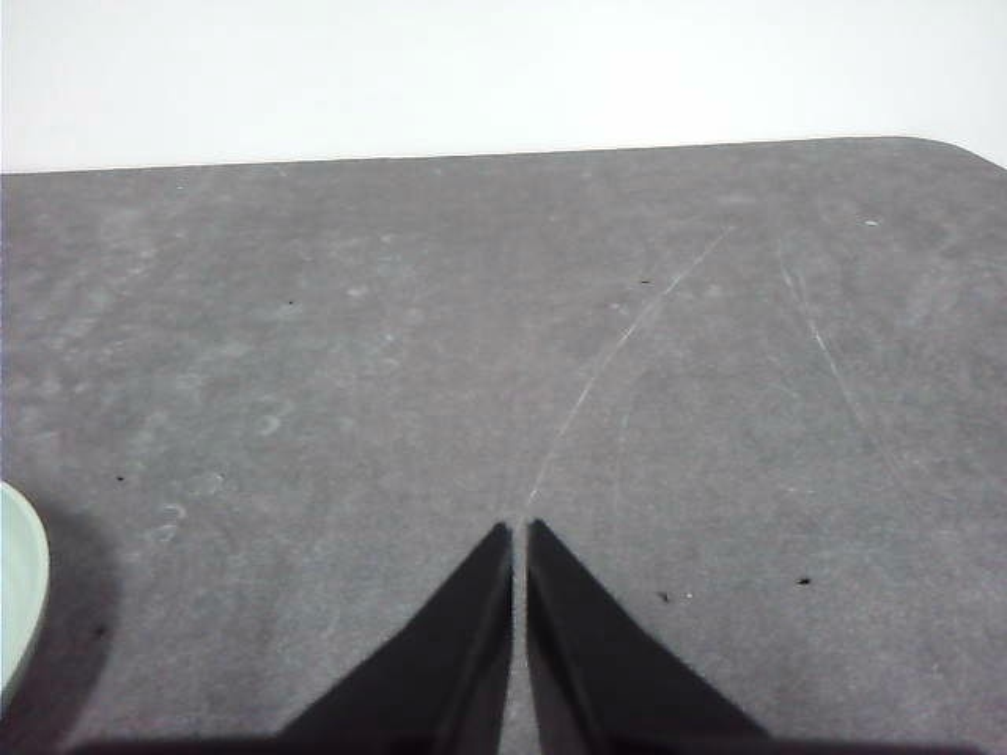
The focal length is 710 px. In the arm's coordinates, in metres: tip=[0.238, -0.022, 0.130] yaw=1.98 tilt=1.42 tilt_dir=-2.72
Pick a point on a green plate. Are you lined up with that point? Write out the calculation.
Green plate: at (18, 606)
Where the gripper would land if lowered straight down: below the picture
Gap right in the picture ≈ -0.178 m
Gap up in the picture ≈ 0.078 m
Picture right, in the arm's axes = (cos(yaw), sin(yaw)) = (cos(1.98), sin(1.98)) = (-0.398, 0.917)
Picture up, in the arm's axes = (-sin(yaw), cos(yaw)) = (-0.917, -0.398)
Move = gap right × picture right + gap up × picture up = -0.178 × (-0.398, 0.917) + 0.078 × (-0.917, -0.398) = (-0.001, -0.194) m
Goal = tip + move = (0.238, -0.022) + (-0.001, -0.194) = (0.237, -0.216) m
Length of the move = √((-0.001)² + (-0.194)²) = 0.194 m
Lined up (within 0.02 m)? 0.194 ≥ 0.02, so no
